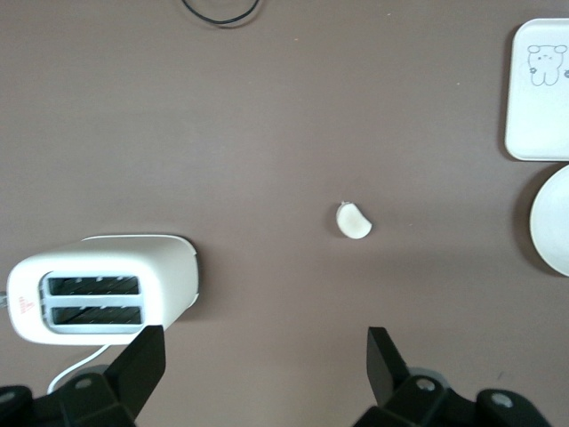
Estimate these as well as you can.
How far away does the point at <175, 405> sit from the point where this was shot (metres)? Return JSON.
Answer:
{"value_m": 0.621}
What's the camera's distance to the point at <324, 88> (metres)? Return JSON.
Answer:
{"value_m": 0.575}
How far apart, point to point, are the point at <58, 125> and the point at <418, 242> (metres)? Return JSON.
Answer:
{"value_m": 0.654}
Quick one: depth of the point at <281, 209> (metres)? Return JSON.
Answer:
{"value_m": 0.593}
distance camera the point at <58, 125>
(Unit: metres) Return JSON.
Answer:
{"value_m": 0.592}
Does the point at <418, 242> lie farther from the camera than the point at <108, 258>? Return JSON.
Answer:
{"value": true}
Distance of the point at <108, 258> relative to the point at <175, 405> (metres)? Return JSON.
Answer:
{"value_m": 0.352}
